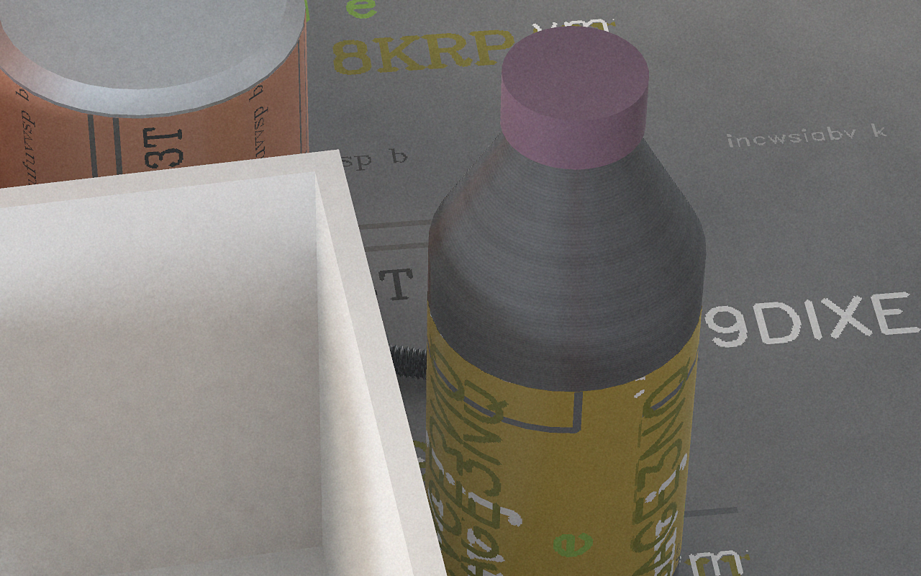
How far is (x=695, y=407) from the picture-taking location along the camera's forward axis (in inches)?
33.19

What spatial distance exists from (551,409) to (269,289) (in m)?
0.070

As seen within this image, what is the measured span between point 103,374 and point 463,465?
81 mm

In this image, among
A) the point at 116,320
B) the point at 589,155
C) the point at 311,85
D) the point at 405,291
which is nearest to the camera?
the point at 589,155

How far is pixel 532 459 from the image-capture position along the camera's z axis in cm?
73.2

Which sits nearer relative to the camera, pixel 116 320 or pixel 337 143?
pixel 116 320

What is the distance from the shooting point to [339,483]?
2.458ft

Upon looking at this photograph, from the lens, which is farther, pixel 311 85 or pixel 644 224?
pixel 311 85

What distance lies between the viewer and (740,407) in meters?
0.843

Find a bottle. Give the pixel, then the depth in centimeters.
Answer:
[563, 328], 70.6 centimeters

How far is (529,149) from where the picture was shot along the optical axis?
69.4 cm

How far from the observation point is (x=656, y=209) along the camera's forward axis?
0.709 m

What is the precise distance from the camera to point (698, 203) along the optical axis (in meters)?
0.898

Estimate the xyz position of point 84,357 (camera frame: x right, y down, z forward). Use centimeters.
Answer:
(-8.2, 1.5, 74.8)

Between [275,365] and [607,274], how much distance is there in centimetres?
9.3

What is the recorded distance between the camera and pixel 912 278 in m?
0.878

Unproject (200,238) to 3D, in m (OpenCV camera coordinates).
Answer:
(-0.055, -0.010, 0.730)

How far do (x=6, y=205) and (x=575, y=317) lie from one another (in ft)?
0.397
